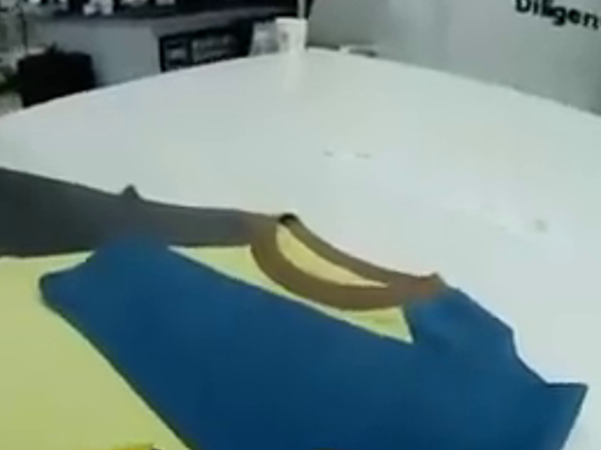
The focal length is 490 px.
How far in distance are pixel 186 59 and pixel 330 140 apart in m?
1.970

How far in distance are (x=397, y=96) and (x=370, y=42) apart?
1.671 meters

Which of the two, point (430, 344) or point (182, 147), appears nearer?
point (430, 344)

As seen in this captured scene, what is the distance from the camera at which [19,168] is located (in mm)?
462

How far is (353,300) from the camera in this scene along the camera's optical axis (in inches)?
11.54

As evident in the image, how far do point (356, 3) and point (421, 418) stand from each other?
239.1 cm

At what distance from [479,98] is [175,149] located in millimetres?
553

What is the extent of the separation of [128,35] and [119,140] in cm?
196.7

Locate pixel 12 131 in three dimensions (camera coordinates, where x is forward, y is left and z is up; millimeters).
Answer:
(578, 387, 131)

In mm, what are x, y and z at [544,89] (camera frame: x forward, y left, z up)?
(2301, -1303, 701)

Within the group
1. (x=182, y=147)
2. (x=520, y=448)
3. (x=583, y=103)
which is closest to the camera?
(x=520, y=448)

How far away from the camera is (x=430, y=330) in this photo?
26.9 centimetres

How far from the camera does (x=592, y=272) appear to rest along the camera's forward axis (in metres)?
0.340

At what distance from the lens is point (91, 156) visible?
0.494 meters

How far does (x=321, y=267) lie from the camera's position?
323mm

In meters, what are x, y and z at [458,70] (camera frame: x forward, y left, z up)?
(2.550, -0.897, 0.846)

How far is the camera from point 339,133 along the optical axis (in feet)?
1.898

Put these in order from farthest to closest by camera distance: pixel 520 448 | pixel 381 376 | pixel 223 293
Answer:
pixel 223 293 > pixel 381 376 > pixel 520 448

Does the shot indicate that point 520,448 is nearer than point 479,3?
Yes

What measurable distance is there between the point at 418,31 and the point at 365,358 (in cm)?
247.6

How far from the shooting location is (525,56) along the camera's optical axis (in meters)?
2.302

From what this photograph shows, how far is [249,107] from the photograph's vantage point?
2.170ft
